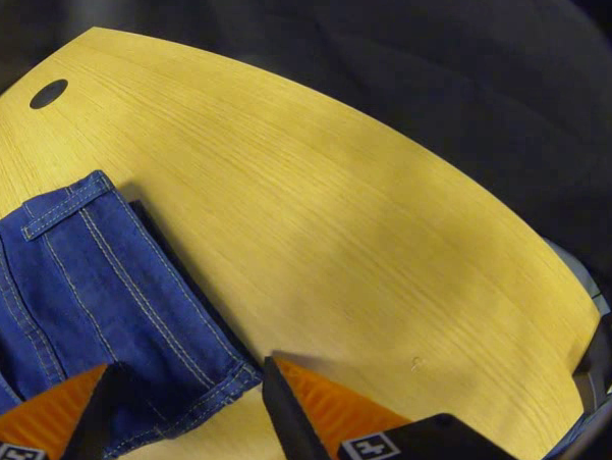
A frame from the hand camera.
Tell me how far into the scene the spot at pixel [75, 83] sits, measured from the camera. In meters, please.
0.263 m
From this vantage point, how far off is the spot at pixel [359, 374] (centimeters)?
14.4 cm
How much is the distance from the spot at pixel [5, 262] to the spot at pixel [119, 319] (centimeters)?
8.3 cm
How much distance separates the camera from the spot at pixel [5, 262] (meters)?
0.123 m
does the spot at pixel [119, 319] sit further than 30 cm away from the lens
no
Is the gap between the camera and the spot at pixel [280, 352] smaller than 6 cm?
no
